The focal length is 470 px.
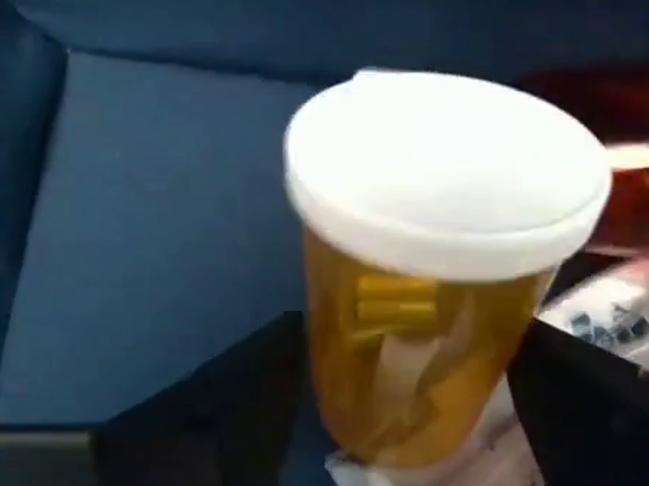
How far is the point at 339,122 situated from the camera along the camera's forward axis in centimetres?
8.8

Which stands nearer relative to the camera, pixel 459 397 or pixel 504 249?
pixel 504 249

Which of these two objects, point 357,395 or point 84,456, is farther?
point 357,395

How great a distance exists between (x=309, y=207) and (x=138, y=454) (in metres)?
0.04

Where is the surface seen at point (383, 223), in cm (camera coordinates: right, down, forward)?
(0.9, -0.3, 7.1)

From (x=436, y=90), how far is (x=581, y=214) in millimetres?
40

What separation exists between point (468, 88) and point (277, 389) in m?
0.07

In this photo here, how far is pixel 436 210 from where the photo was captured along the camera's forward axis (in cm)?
7.3

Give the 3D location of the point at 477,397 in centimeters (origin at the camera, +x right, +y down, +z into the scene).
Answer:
(3.2, 3.3, 9.7)

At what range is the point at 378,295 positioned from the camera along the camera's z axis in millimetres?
78

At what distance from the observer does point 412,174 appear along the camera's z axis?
79 mm

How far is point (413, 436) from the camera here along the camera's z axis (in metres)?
0.10

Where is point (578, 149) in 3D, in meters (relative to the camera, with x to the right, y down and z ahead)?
(0.046, -0.017, 0.082)

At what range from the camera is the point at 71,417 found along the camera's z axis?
0.15 meters

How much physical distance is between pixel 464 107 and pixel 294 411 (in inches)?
2.72

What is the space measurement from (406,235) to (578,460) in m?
0.05

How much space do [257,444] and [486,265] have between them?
0.146 ft

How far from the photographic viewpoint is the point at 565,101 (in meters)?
0.11

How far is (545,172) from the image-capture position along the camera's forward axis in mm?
78

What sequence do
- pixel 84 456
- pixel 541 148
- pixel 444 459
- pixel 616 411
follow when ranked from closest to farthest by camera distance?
1. pixel 84 456
2. pixel 616 411
3. pixel 541 148
4. pixel 444 459

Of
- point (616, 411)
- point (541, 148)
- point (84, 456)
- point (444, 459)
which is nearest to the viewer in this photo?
point (84, 456)

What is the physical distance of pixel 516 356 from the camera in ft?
0.30

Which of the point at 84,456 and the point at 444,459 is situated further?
the point at 444,459
